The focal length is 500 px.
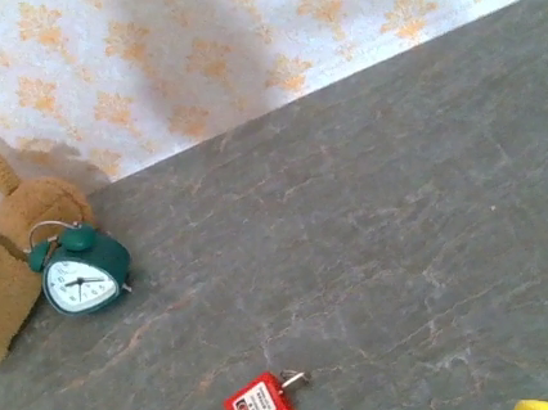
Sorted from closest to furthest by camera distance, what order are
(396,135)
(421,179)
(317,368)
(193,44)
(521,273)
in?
(521,273), (317,368), (421,179), (396,135), (193,44)

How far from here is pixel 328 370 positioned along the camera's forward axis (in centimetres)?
38.0

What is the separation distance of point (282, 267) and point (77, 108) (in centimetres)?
35.5

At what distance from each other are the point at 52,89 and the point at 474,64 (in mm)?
481

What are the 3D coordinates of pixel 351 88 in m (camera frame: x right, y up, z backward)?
(0.088, 0.133, -0.589)

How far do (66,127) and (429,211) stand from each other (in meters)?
0.473

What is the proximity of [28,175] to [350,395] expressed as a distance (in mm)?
569

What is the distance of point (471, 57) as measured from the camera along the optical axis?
0.526 meters

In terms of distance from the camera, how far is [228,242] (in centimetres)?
52.4

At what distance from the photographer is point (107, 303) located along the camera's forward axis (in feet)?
1.823

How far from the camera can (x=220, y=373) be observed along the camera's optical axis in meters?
0.425

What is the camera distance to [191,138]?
670 millimetres

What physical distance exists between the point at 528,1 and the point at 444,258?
0.316 meters

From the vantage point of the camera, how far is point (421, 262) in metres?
0.403

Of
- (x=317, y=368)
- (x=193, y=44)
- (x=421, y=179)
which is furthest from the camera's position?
(x=193, y=44)

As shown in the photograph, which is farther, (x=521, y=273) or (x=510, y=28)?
(x=510, y=28)

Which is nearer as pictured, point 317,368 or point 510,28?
point 317,368

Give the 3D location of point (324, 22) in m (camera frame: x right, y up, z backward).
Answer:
(0.055, 0.198, -0.564)

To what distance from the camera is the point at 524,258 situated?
365 millimetres

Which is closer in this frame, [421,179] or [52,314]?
[421,179]

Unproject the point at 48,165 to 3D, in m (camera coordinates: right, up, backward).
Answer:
(-0.319, 0.056, -0.698)

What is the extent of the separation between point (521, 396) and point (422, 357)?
0.066 metres

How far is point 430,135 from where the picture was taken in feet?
1.592
